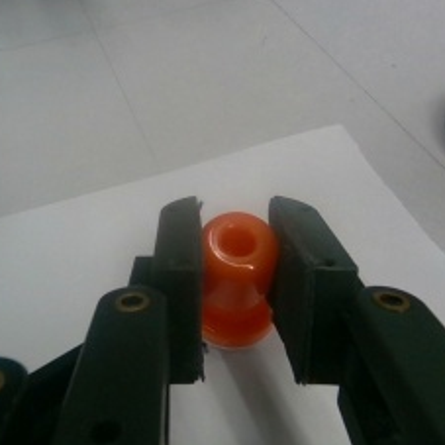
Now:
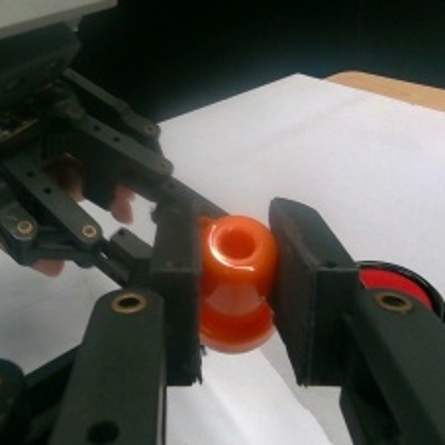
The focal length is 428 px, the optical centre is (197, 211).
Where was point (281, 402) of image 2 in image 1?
[401, 239]
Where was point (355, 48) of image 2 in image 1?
out of view
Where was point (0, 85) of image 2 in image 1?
out of view
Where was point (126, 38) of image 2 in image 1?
out of view
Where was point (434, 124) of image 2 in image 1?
out of view
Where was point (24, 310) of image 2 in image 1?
out of view
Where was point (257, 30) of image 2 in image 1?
out of view
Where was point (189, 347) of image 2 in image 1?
on the gripper
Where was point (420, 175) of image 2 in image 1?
out of view
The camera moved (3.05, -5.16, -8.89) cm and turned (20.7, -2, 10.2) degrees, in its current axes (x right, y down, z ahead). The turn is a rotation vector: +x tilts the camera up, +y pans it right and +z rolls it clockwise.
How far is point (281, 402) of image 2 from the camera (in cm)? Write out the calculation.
In image 1: (401, 239)
Lens distortion: small
With the camera's turn undone = (401, 239) rotated by (-20.7, 2, -10.2) degrees = (453, 363)
Parallax in x = 453 - 281 = 172 px
Pixels from centre = 453 - 197 = 256 px
Depth = (focal length * move right - pixels from centre * move ahead) / parallax = (428 * 3.05 - 256 * (-8.89)) / 172 = (1305.4 - (-2275.84)) / 172 = 3581.24 / 172 = 20.8 cm
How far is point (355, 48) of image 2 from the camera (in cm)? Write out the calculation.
In image 1: out of view, so can't triangulate
Estimated depth ~ 101.5 cm
